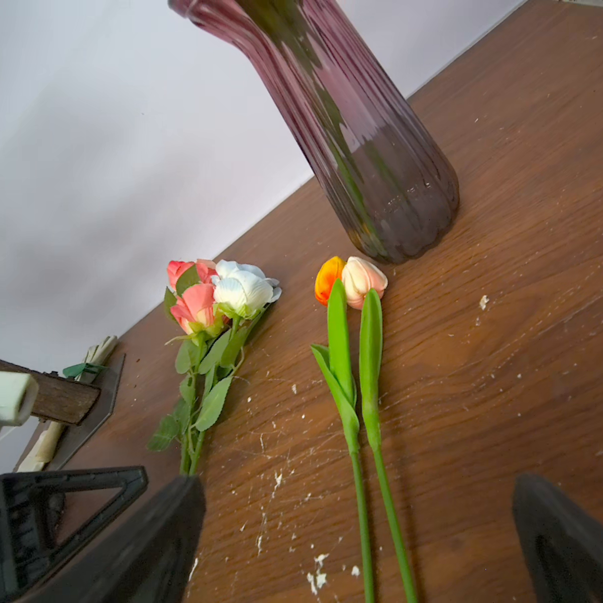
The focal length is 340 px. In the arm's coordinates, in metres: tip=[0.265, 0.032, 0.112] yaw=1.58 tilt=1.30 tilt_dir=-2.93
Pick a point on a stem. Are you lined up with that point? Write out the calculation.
Stem: at (379, 461)
Spot straight below the gripper: (489, 561)
Error right in the image: about -0.044 m
Error up in the image: about 0.045 m
Image right, in the arm's axes = (cos(yaw), sin(yaw)) = (cos(1.58), sin(1.58)) = (-0.009, 1.000)
Image up, in the arm's axes = (-sin(yaw), cos(yaw)) = (-1.000, -0.009)
Move = error right * image right + error up * image up = -0.044 * (-0.009, 1.000) + 0.045 * (-1.000, -0.009) = (-0.045, -0.044) m
Target = tip + move = (0.265, 0.032) + (-0.045, -0.044) = (0.220, -0.012) m
Length of the move = sqrt((-0.045)^2 + (-0.044)^2) = 0.063 m
Lined up (within 0.02 m)? 0.063 >= 0.02, so no
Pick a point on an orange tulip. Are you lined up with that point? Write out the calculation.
Orange tulip: at (332, 267)
Spot straight below the gripper: (489, 561)
Error right in the image: about -0.071 m
Error up in the image: about 0.212 m
Image right, in the arm's axes = (cos(yaw), sin(yaw)) = (cos(1.58), sin(1.58)) = (-0.009, 1.000)
Image up, in the arm's axes = (-sin(yaw), cos(yaw)) = (-1.000, -0.009)
Move = error right * image right + error up * image up = -0.071 * (-0.009, 1.000) + 0.212 * (-1.000, -0.009) = (-0.211, -0.073) m
Target = tip + move = (0.265, 0.032) + (-0.211, -0.073) = (0.054, -0.041) m
Length of the move = sqrt((-0.211)^2 + (-0.073)^2) = 0.223 m
Lined up (within 0.02 m)? 0.223 >= 0.02, so no
